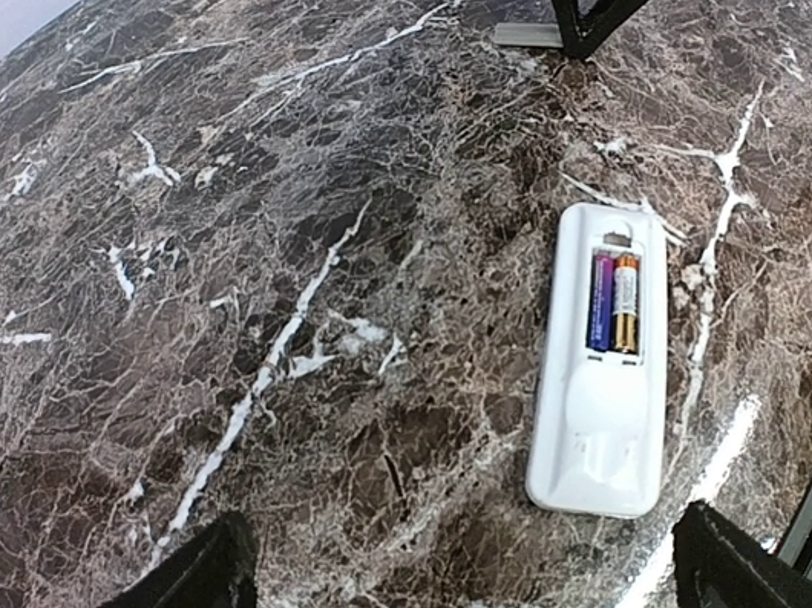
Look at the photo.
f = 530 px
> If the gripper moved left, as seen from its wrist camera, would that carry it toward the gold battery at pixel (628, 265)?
no
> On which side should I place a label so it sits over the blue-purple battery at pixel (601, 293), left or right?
right
